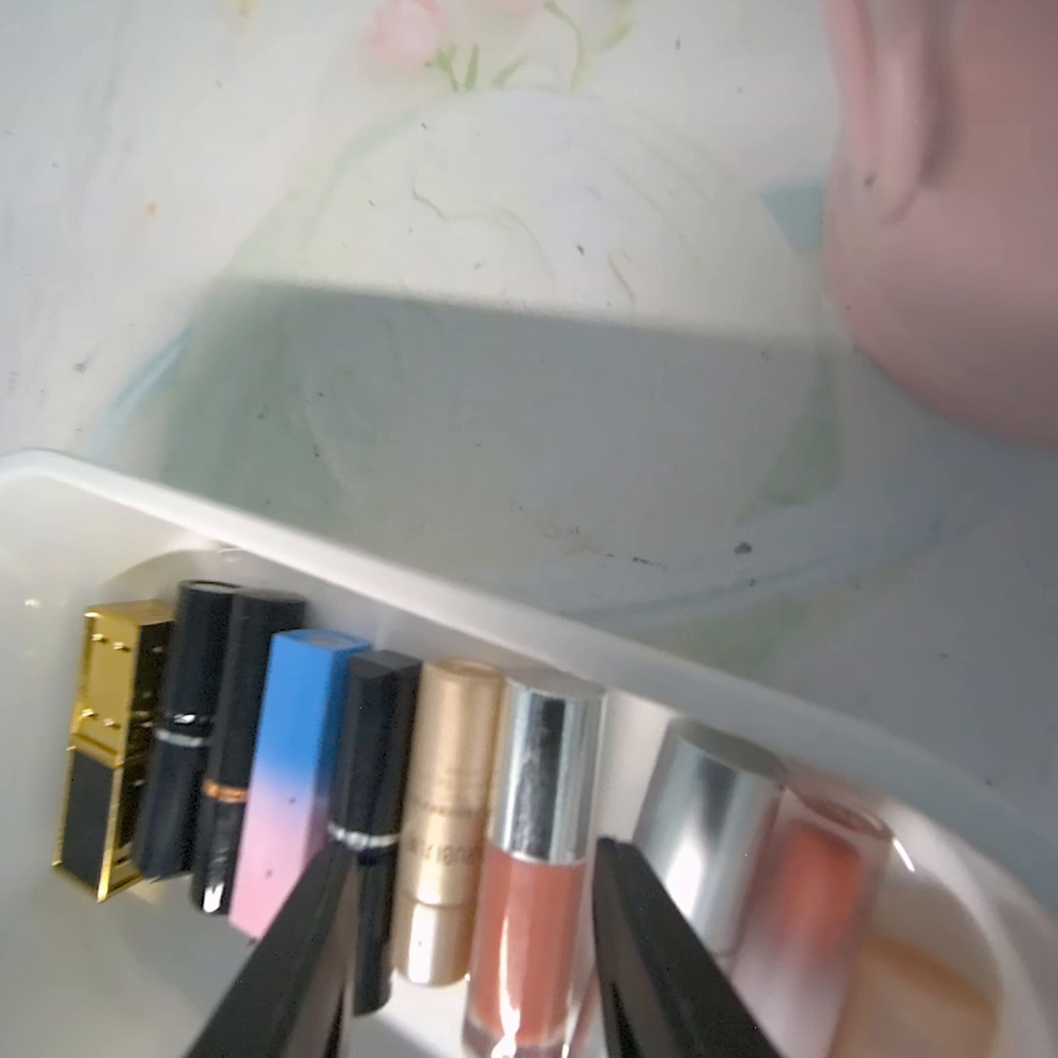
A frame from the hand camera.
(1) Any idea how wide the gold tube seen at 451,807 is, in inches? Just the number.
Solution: 0.8
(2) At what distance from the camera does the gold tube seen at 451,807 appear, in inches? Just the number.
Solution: 5.7
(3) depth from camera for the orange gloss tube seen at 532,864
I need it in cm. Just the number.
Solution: 13.5
